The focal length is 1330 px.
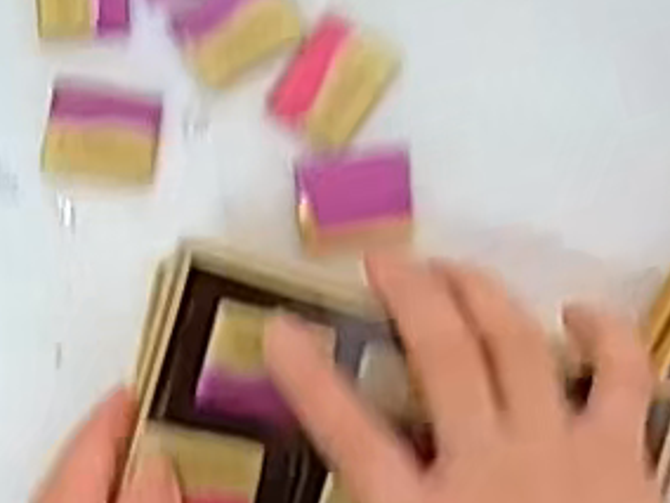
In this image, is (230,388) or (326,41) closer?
(230,388)

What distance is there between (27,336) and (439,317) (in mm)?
157

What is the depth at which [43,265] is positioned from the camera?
47.6 cm

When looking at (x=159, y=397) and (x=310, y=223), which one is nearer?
(x=159, y=397)

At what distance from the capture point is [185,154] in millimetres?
476

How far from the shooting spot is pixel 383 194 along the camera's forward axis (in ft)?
1.579

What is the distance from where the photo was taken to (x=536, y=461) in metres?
0.398

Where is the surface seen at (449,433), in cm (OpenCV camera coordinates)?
(3.4, 5.4, 40.5)

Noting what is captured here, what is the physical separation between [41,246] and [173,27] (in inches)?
3.59

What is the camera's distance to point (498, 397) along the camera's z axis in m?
0.405

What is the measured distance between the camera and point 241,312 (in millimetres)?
418

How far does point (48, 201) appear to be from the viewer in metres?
0.474

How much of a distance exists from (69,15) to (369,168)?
0.390 ft

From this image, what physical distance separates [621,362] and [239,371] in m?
0.116

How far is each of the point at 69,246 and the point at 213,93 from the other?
0.075m

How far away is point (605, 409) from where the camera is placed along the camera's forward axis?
41.6 centimetres

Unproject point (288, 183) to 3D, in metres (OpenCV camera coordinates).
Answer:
(-0.017, -0.024, 0.480)

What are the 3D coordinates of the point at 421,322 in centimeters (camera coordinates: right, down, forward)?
(2.6, 2.2, 41.3)

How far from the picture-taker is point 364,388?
0.419 meters

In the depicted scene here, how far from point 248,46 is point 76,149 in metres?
0.071

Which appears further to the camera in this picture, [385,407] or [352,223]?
[352,223]
